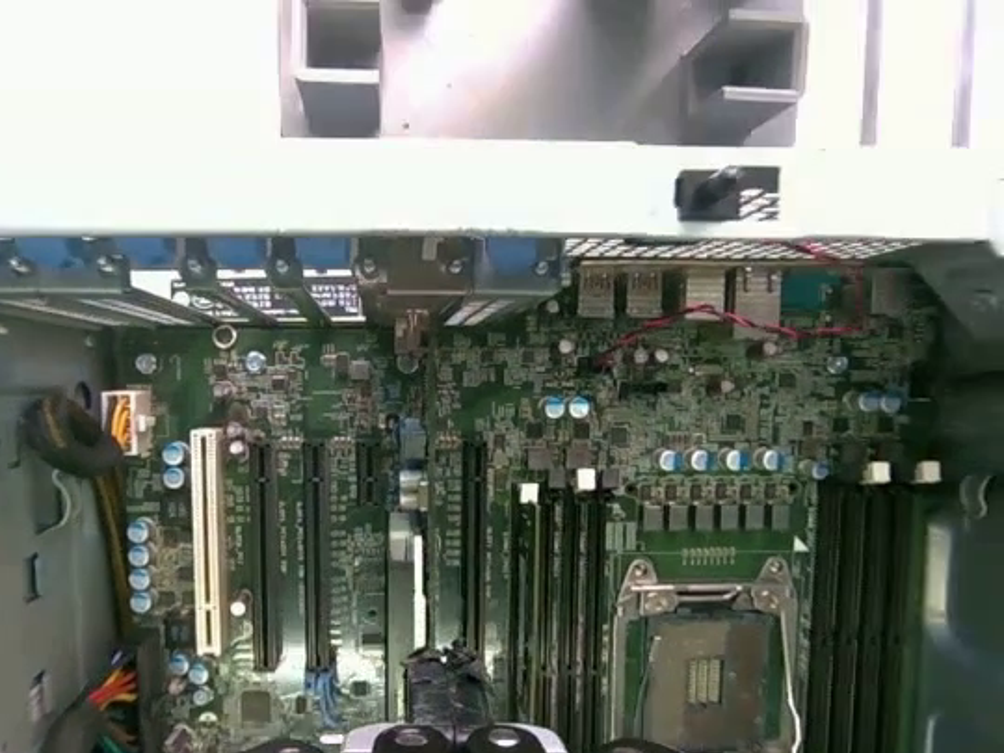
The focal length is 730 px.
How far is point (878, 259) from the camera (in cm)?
24.6
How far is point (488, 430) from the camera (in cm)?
28.6
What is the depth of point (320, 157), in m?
0.129
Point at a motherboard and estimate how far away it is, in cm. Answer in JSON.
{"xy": [568, 488], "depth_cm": 28.2}
